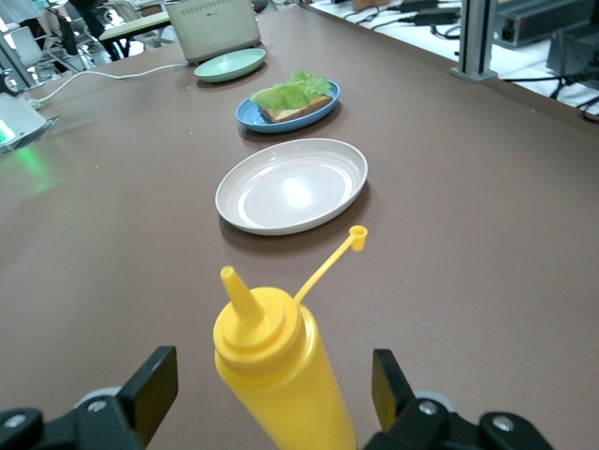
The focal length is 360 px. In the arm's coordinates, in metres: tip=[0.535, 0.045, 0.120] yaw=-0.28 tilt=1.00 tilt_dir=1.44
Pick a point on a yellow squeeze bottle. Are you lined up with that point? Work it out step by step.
Yellow squeeze bottle: pixel (271, 358)
Where the gripper would land, going straight down: (278, 358)
Offset right in the picture ≈ 0.004 m
Offset up in the picture ≈ -0.013 m
Picture right, in the arm's axes = (cos(yaw), sin(yaw)) = (cos(-0.28), sin(-0.28)) = (0.961, -0.276)
Picture up, in the arm's axes = (-sin(yaw), cos(yaw)) = (0.276, 0.961)
Move = offset right · picture right + offset up · picture up = 0.004 · (0.961, -0.276) + (-0.013) · (0.276, 0.961) = (0.000, -0.014) m
Target = tip + move = (0.535, 0.045) + (0.000, -0.014) = (0.535, 0.031) m
Distance to move = √(0.000² + (-0.014)²) = 0.014 m
Lined up (within 0.02 m)? 0.014 < 0.02, so yes
